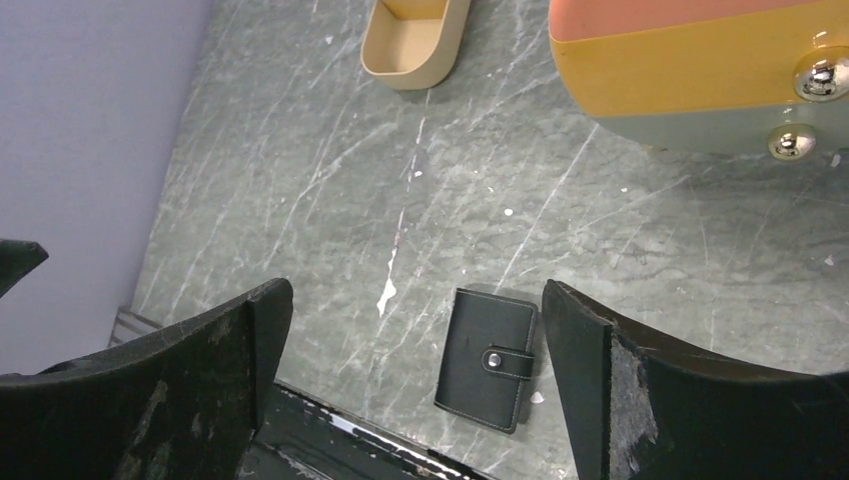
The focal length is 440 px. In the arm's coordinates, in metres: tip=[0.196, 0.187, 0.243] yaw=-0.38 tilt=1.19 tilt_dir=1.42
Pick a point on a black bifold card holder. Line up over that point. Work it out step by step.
Black bifold card holder: at (488, 357)
Going straight down, the gripper lands at: (576, 325)
Gap right in the image ≈ -0.069 m
Gap up in the image ≈ -0.024 m
Image right, in the arm's axes = (cos(yaw), sin(yaw)) = (cos(-0.38), sin(-0.38)) = (0.929, -0.371)
Image up, in the arm's axes = (-sin(yaw), cos(yaw)) = (0.371, 0.929)
Move = gap right · image right + gap up · image up = -0.069 · (0.929, -0.371) + (-0.024) · (0.371, 0.929) = (-0.073, 0.003) m
New position = tip + move = (0.196, 0.187) + (-0.073, 0.003) = (0.123, 0.190) m
Length of the move = √((-0.073)² + 0.003²) = 0.073 m
Lined up before the move (within 0.02 m)? 0.073 ≥ 0.02, so no
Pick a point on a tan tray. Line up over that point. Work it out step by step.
Tan tray: at (413, 32)
Going straight down, the gripper lands at: (576, 325)
Gap right in the image ≈ -0.149 m
Gap up in the image ≈ 0.329 m
Image right, in the arm's axes = (cos(yaw), sin(yaw)) = (cos(-0.38), sin(-0.38)) = (0.929, -0.371)
Image up, in the arm's axes = (-sin(yaw), cos(yaw)) = (0.371, 0.929)
Move = gap right · image right + gap up · image up = -0.149 · (0.929, -0.371) + 0.329 · (0.371, 0.929) = (-0.016, 0.361) m
New position = tip + move = (0.196, 0.187) + (-0.016, 0.361) = (0.180, 0.548) m
Length of the move = √((-0.016)² + 0.361²) = 0.361 m
Lined up before the move (within 0.02 m)? 0.361 ≥ 0.02, so no
